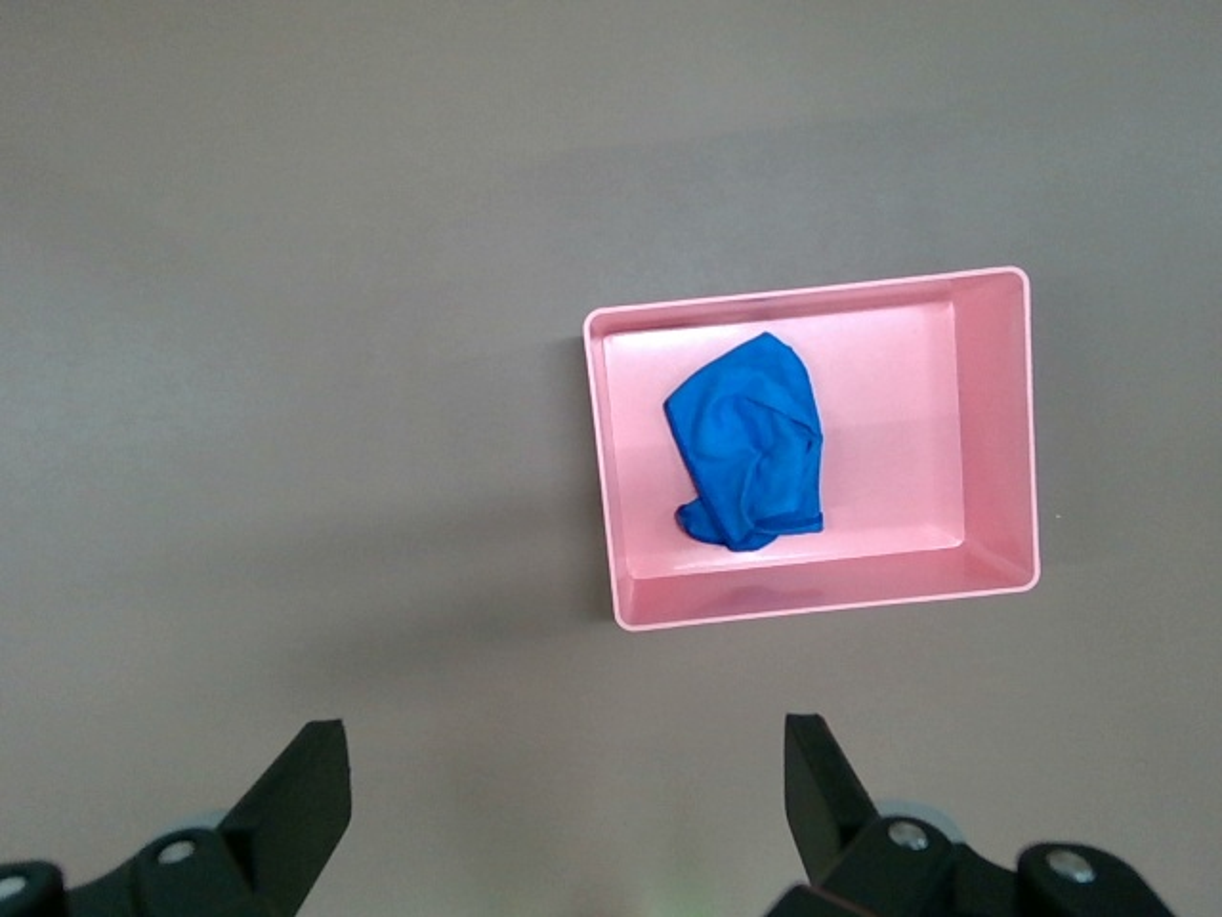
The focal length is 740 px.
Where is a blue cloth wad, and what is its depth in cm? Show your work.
Pixel: (749, 444)
Edge pixels: (735, 347), (757, 549)
Size in pixels = √((757 - 735)² + (549 - 347)²) = 203 px
True size ≈ 16.9 cm
Depth = focal length × true size / size in pixels = 740 × 16.9 / 203 = 61.6 cm
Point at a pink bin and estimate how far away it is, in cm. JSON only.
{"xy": [1003, 440], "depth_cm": 56.8}
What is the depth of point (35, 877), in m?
0.099
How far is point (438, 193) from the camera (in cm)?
61.3
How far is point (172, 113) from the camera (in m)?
0.608
